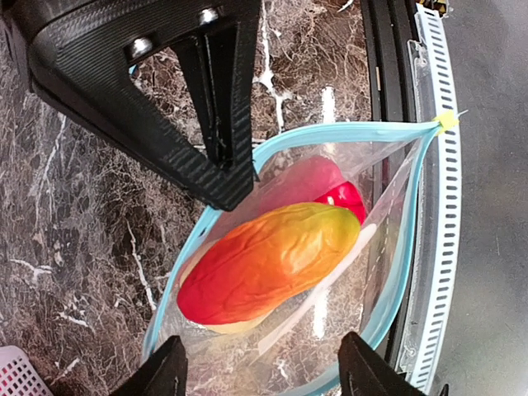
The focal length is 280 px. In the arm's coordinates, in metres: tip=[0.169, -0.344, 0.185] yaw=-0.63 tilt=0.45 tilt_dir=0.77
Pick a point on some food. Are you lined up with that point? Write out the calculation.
Food: at (274, 257)
Where the gripper would land: (255, 306)
Offset right in the picture ≈ 0.009 m
Offset up in the picture ≈ 0.027 m
Picture right, in the arm's axes = (cos(yaw), sin(yaw)) = (cos(-0.63), sin(-0.63)) = (0.808, -0.589)
Picture up, in the arm's axes = (-sin(yaw), cos(yaw)) = (0.589, 0.808)
Move = offset right × picture right + offset up × picture up = 0.009 × (0.808, -0.589) + 0.027 × (0.589, 0.808) = (0.023, 0.017) m
Target = tip + move = (0.169, -0.344) + (0.023, 0.017) = (0.192, -0.327) m
Distance to move = √(0.023² + 0.017²) = 0.029 m
Lined up (within 0.02 m)? 0.029 ≥ 0.02, so no
